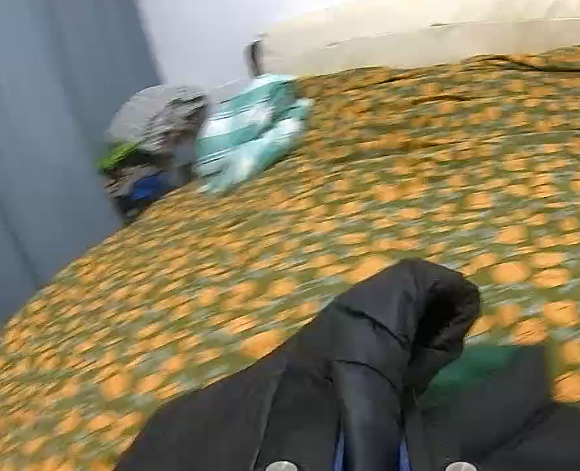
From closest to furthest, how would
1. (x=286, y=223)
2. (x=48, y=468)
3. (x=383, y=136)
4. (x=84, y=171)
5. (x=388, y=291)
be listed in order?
(x=388, y=291), (x=48, y=468), (x=286, y=223), (x=383, y=136), (x=84, y=171)

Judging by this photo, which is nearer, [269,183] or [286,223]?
[286,223]

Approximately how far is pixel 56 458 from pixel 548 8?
173.9 centimetres

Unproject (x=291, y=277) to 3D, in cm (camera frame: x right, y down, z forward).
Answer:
(0.3, 6.9, 67.0)

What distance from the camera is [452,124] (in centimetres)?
104.4

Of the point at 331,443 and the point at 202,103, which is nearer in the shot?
the point at 331,443

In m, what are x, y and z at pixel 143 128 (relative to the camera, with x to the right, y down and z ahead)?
(-0.801, -0.584, 2.024)

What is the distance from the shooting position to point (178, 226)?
113.5cm

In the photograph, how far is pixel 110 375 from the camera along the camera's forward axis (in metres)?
0.580

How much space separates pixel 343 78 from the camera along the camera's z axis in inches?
57.81

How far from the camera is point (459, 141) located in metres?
0.972

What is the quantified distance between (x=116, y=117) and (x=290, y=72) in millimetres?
1041

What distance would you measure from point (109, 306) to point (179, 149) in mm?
1524

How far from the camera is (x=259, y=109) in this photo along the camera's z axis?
145.3 centimetres

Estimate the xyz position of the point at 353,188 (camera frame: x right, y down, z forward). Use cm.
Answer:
(14.8, -11.3, 94.4)

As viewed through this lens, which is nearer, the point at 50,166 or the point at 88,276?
the point at 88,276

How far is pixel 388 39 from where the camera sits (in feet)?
4.515

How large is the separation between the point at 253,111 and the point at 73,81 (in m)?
1.130

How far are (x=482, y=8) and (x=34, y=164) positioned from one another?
77.73 inches

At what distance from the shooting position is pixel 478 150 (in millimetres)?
899

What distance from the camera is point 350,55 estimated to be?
1.473m

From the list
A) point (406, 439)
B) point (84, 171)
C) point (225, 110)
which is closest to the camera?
point (406, 439)

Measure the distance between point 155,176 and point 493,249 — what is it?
1866 mm
